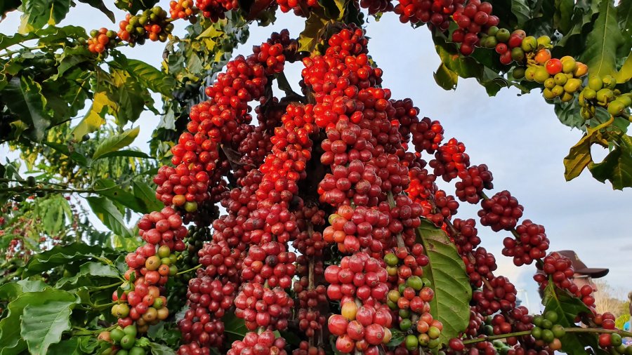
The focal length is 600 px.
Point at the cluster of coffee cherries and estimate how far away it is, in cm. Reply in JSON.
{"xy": [415, 313], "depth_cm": 62.0}
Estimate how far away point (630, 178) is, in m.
0.688
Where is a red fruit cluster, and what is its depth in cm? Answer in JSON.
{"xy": [357, 279], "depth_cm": 55.9}
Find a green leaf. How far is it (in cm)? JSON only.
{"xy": [446, 280], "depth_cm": 71.7}
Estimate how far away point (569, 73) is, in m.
0.612
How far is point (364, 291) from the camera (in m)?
0.554
